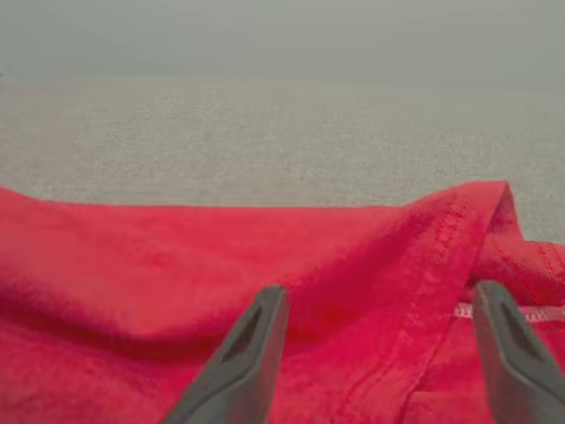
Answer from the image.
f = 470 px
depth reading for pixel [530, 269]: 15.9 cm
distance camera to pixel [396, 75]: 64.3 cm
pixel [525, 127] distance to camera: 28.9 cm
